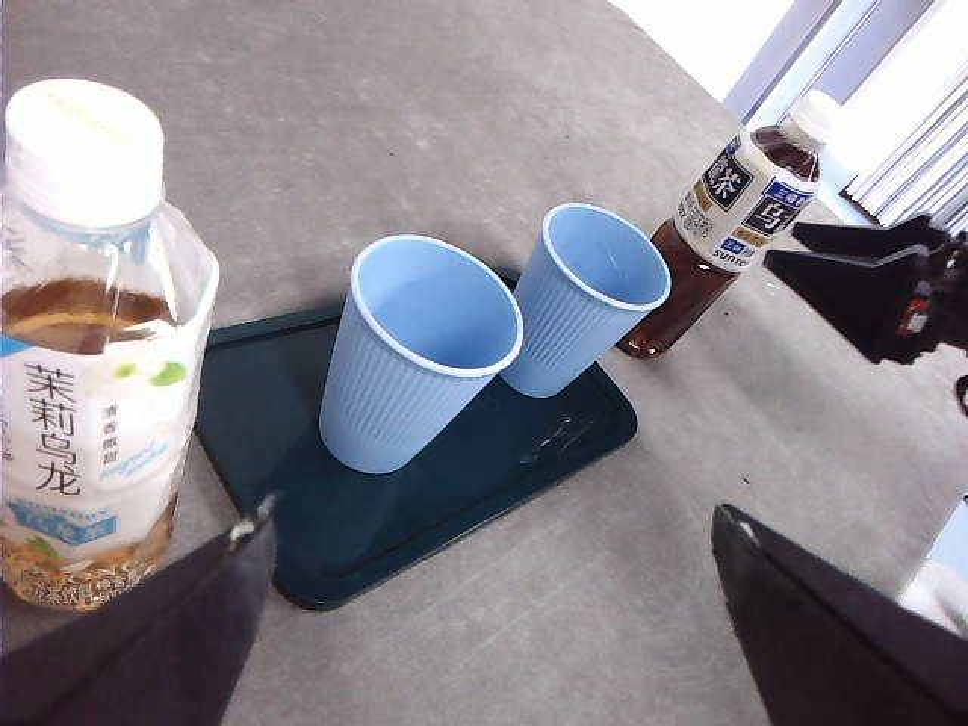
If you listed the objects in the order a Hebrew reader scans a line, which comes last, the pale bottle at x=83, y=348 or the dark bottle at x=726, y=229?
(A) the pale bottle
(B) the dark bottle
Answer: A
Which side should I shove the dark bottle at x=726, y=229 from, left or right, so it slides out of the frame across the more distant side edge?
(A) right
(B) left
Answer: A
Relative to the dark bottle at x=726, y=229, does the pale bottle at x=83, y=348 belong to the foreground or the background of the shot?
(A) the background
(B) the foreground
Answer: B
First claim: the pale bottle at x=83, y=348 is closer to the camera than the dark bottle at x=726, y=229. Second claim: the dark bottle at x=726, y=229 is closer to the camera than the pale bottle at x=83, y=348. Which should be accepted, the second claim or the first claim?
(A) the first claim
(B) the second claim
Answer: A
